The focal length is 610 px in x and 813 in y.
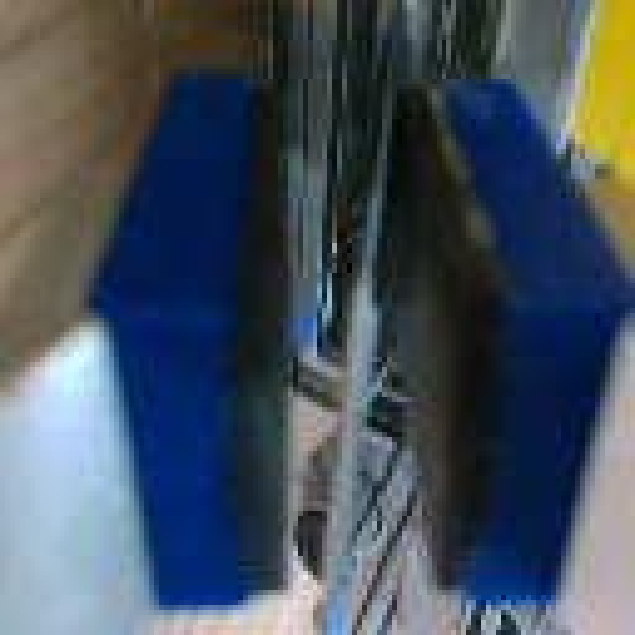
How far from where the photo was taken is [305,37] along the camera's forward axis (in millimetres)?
212

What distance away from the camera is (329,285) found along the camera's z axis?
25.4 centimetres

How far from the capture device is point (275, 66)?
19.9cm

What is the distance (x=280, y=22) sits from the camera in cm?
19.6

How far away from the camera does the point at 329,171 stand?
9.22 inches

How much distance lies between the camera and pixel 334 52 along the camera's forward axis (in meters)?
0.217

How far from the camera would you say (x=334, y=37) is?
21.5 cm
